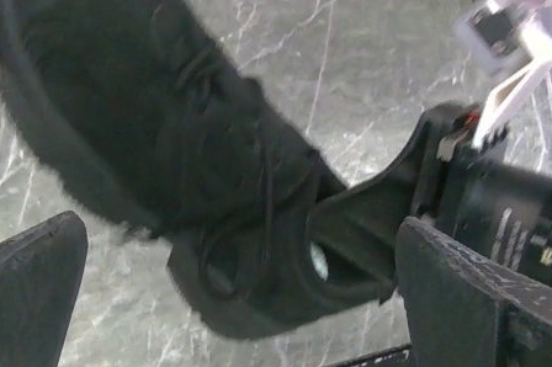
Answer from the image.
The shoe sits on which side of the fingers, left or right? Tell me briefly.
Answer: Looks like left.
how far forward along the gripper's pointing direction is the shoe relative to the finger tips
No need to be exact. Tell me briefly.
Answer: Approx. 4 inches.
